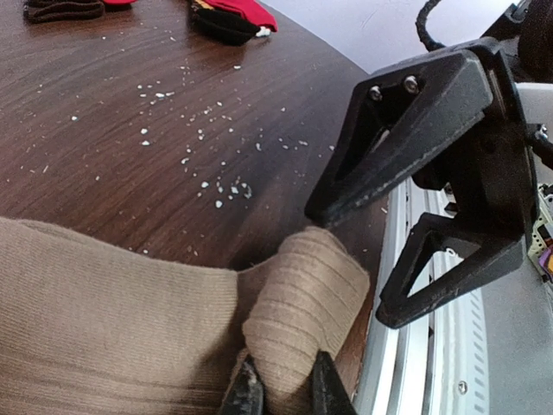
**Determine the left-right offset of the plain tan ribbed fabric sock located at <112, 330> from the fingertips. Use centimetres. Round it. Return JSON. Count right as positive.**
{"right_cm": -6}

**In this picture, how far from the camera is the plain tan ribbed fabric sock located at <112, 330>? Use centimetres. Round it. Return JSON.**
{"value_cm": 8}

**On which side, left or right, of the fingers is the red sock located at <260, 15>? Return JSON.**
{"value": "left"}

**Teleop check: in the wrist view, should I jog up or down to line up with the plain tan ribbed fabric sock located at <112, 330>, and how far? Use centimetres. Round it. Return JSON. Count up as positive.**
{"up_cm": 2}

